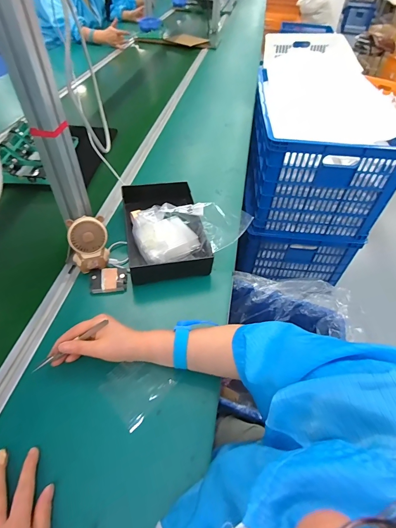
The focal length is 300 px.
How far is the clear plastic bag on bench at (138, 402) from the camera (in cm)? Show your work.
Edge pixels: (174, 371), (125, 427)
Actual size: about 11.5 cm
Size in the image = sqrt((174 - 125)^2 + (427 - 371)^2) = 74 px
Depth = focal length * actual size / size in the image = 300 * 11.5 / 74 = 46.6 cm
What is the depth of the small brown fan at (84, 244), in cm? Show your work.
Edge pixels: (85, 216), (85, 273)
Actual size: about 11.1 cm
Size in the image = 273 - 216 = 57 px
Depth = focal length * actual size / size in the image = 300 * 11.1 / 57 = 58.4 cm
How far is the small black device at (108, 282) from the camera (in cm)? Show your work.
Edge pixels: (89, 281), (127, 281)
Actual size: about 7.3 cm
Size in the image = 127 - 89 = 38 px
Depth = focal length * actual size / size in the image = 300 * 7.3 / 38 = 57.6 cm
